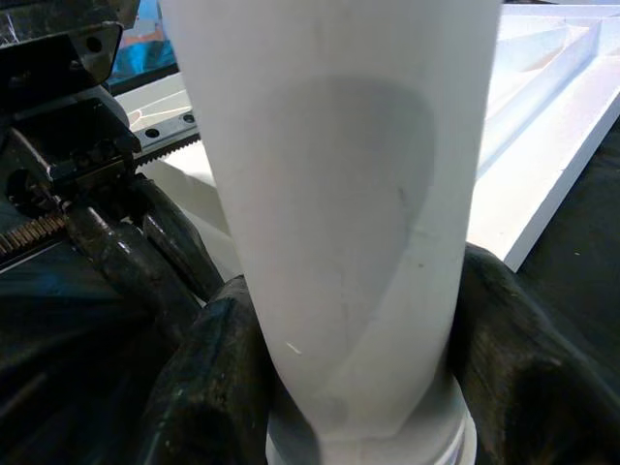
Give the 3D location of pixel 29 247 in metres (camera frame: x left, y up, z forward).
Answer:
(0.096, -0.007, 0.134)

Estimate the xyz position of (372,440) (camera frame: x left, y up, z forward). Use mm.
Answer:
(-11, -38, 70)

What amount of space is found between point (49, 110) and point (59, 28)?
3.1 centimetres

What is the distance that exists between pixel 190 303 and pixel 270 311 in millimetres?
68

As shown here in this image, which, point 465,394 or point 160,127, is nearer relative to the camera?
point 465,394

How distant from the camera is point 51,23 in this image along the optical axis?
9.8cm

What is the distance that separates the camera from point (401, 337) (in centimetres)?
6.0

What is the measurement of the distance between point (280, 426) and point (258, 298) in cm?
2.9

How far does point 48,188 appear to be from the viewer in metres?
0.115

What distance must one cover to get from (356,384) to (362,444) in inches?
0.62

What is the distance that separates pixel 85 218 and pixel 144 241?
0.019m

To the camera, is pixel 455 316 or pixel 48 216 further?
pixel 48 216

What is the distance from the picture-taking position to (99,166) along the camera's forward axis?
0.402ft

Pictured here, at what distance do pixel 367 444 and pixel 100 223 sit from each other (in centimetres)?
9.8

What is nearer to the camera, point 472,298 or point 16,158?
point 472,298

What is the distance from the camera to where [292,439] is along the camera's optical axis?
0.244ft

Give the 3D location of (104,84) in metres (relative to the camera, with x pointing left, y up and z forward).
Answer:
(0.073, 0.051, 0.138)

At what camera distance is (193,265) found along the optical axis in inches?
5.04

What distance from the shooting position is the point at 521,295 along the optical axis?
0.061 m

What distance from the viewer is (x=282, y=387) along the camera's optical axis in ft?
0.225

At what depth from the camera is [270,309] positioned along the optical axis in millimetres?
61
